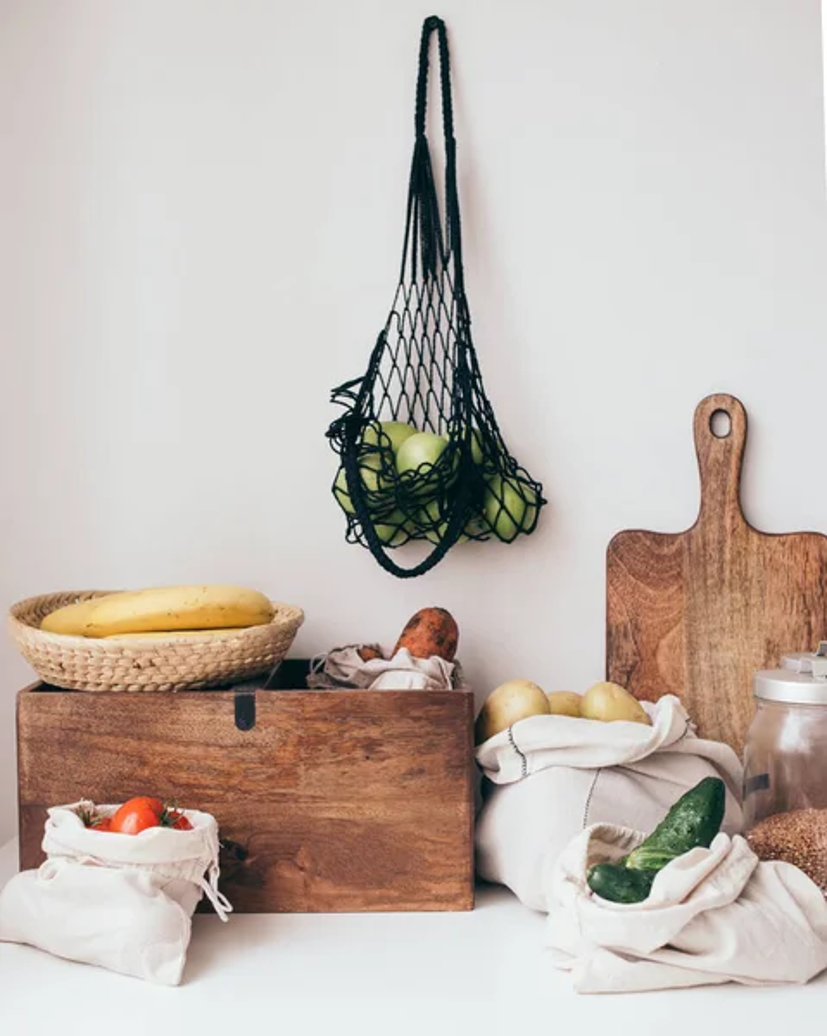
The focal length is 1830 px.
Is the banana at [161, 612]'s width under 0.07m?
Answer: Yes.
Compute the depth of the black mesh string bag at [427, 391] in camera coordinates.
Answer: 1.62m.
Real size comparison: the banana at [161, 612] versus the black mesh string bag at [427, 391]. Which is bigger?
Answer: The black mesh string bag.
